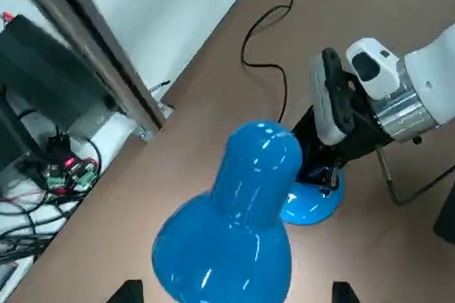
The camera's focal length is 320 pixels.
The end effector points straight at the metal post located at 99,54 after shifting 18 centimeters to the left and 17 centimeters up.
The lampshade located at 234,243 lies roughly 6 centimeters from the fingertips.
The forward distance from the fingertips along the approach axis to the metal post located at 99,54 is 23 centimeters.
